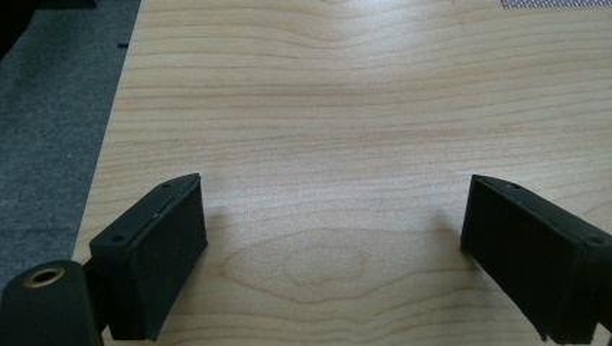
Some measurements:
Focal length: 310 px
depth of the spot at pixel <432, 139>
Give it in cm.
11.6 centimetres.
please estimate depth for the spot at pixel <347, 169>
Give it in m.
0.111 metres.
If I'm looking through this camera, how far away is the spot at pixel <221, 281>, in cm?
9.5 centimetres.
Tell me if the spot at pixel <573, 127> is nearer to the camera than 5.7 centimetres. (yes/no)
No.
